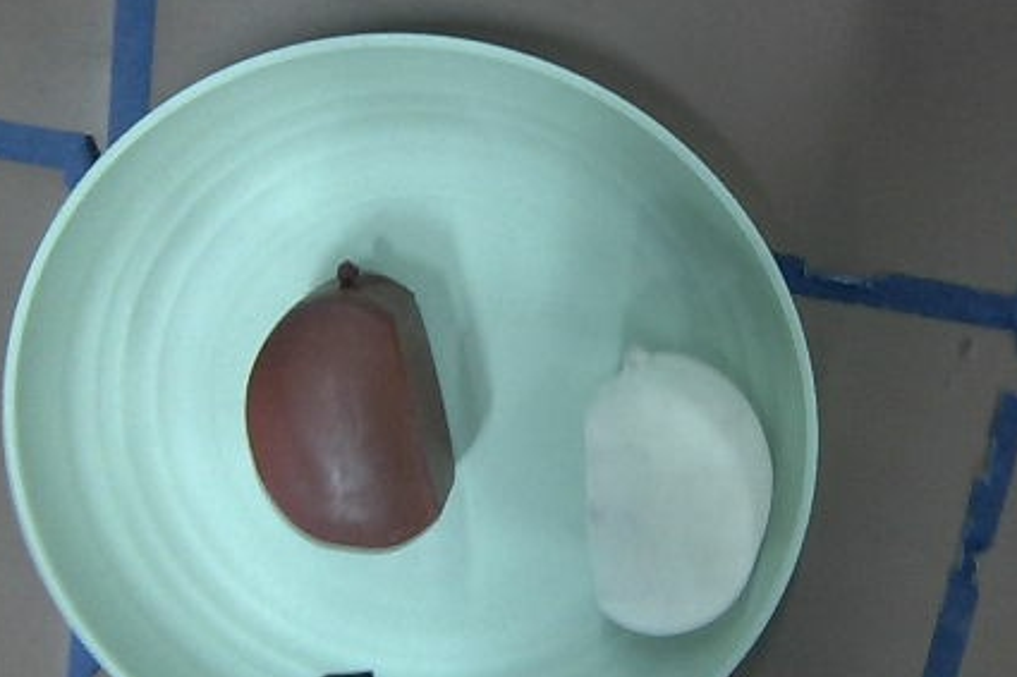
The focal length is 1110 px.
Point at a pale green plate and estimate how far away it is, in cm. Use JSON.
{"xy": [556, 233], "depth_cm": 28.4}
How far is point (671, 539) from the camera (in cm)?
26.1
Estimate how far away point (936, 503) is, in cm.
30.8
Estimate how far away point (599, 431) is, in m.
0.263
